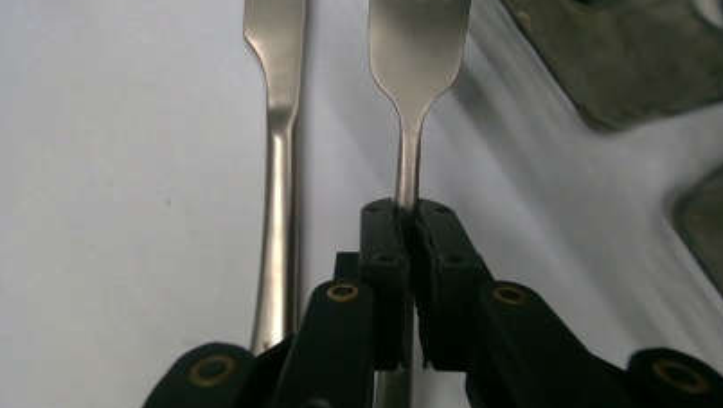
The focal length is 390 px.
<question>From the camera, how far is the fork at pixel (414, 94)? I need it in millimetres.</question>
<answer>86 millimetres</answer>
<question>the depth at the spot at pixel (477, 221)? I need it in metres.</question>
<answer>0.126 metres</answer>
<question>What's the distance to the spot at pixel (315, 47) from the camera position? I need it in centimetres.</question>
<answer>12.9 centimetres</answer>
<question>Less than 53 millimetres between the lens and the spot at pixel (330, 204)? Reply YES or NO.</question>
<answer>NO</answer>
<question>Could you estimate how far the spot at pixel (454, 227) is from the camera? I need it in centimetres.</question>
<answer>8.4 centimetres</answer>
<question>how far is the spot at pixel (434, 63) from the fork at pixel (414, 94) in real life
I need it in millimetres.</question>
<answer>8 millimetres</answer>
